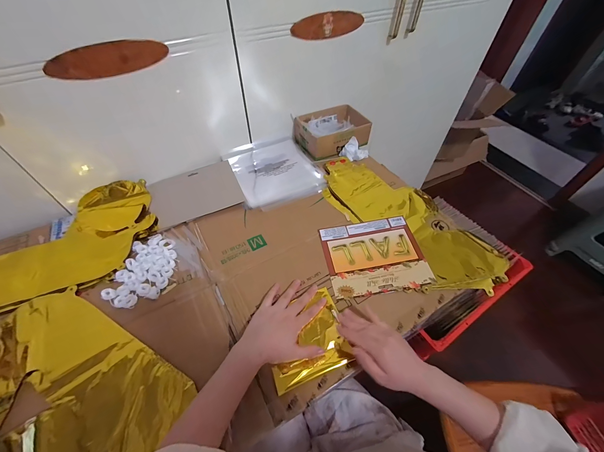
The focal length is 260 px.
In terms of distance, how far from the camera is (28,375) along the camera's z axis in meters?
0.377

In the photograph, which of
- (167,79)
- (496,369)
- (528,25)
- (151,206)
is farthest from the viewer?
(528,25)

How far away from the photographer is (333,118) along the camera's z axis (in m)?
0.786

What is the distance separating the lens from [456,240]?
0.545 m

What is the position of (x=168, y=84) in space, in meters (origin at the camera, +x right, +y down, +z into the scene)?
(-0.288, -0.307, 0.560)

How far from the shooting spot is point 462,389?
0.362m

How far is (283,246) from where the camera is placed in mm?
537

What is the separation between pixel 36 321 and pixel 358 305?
0.536 m

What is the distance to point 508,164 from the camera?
1.844m

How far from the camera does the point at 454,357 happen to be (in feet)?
3.932

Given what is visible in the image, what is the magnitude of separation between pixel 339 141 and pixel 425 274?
1.351 ft

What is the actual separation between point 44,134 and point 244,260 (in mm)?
438

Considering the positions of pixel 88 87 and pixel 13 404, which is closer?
pixel 13 404

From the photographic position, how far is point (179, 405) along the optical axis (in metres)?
0.358

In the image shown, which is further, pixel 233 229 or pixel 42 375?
pixel 233 229

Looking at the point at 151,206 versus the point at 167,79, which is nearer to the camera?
the point at 167,79

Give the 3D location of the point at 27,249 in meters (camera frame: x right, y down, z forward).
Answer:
(-0.553, 0.047, 0.523)

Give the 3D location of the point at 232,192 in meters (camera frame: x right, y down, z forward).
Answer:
(-0.185, -0.089, 0.686)

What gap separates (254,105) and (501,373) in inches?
55.41

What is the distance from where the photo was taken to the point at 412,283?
0.486 m

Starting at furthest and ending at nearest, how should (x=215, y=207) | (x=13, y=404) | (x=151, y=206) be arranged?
(x=215, y=207)
(x=151, y=206)
(x=13, y=404)

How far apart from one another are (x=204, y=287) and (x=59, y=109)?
423mm

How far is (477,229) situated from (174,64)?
1004 mm
